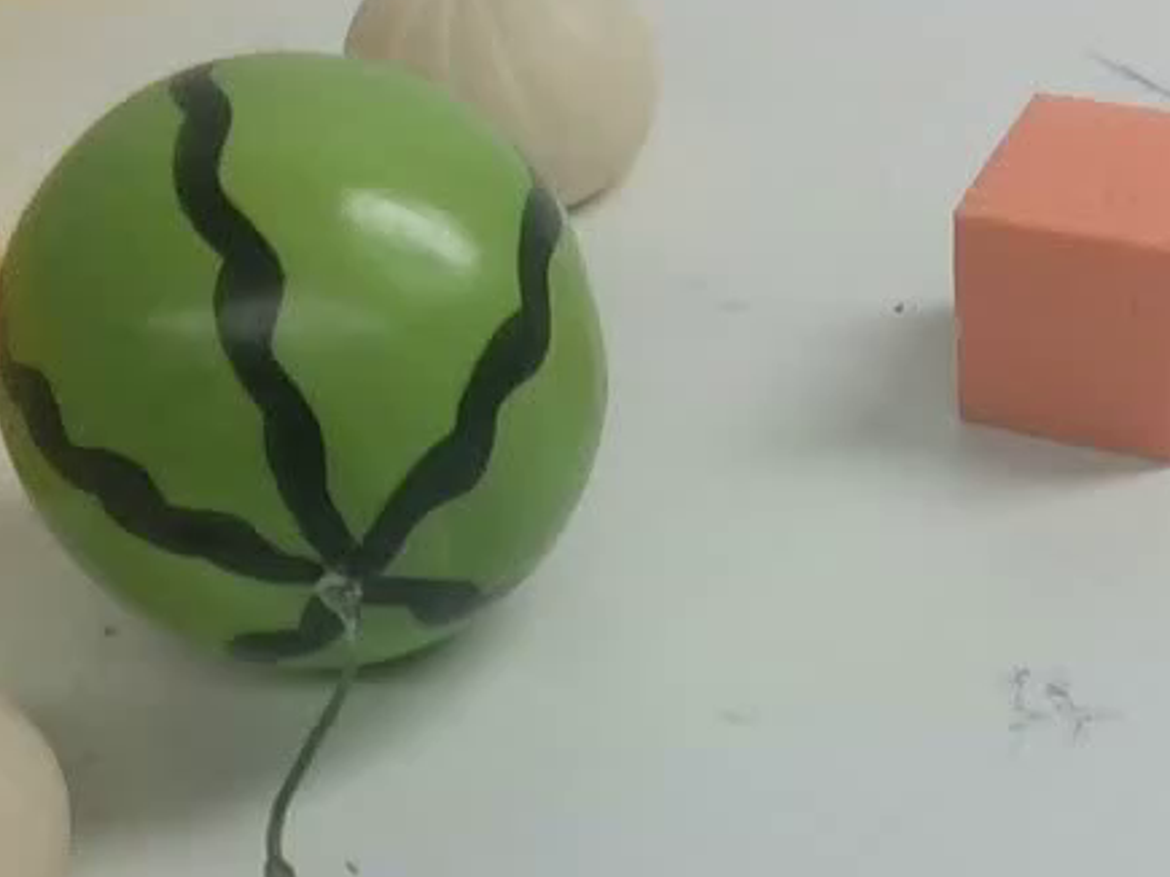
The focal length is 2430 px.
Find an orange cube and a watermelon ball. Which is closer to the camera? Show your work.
Orange cube: at (1106, 213), depth ≈ 32.4 cm
Watermelon ball: at (294, 361), depth ≈ 27.2 cm
Compare the depths: 27.2 < 32.4
Answer: watermelon ball
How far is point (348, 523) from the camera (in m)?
0.281
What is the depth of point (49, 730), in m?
0.317
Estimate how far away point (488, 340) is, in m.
0.283
